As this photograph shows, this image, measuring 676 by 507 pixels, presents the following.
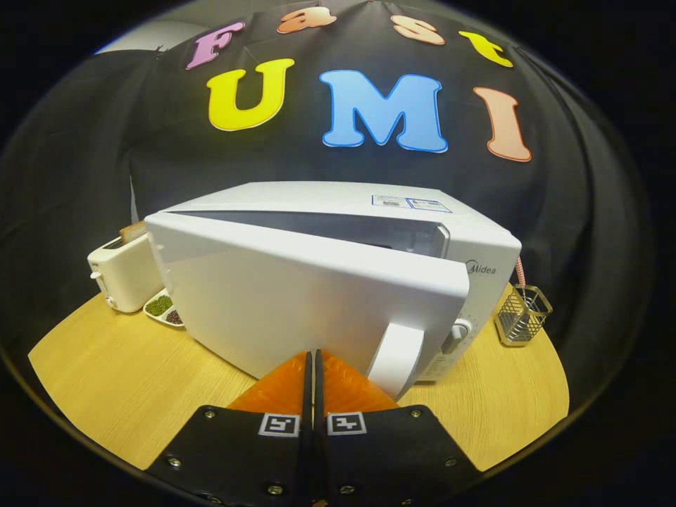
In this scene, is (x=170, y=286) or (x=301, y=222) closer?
(x=301, y=222)

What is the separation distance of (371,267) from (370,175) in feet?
1.826

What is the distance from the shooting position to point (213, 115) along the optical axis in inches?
21.90

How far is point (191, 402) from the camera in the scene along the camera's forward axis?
0.196 meters

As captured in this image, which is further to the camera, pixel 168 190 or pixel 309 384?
pixel 168 190

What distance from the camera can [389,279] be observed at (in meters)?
0.108

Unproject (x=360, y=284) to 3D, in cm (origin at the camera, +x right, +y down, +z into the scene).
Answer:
(1.1, 1.8, 11.5)

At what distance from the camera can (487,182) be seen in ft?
1.719

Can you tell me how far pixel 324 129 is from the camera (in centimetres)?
56.0

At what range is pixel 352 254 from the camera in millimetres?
119

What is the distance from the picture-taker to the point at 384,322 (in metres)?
0.120

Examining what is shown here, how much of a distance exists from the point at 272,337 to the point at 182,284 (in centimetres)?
13.2

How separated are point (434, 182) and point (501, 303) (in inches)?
15.66

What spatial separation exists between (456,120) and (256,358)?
2.437 ft

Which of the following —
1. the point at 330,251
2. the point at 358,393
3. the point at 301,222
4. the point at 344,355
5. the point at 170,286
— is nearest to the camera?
the point at 358,393

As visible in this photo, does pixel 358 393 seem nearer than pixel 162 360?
Yes

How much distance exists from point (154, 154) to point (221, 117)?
0.349 meters

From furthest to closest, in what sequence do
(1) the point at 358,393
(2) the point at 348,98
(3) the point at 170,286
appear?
(2) the point at 348,98 → (3) the point at 170,286 → (1) the point at 358,393

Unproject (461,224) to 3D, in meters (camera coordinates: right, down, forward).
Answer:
(0.102, -0.028, 0.170)

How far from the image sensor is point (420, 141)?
0.528 metres

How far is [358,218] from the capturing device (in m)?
0.188

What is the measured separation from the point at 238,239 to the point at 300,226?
0.240 ft

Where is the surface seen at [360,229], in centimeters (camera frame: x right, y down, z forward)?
(1.9, -2.3, 19.3)
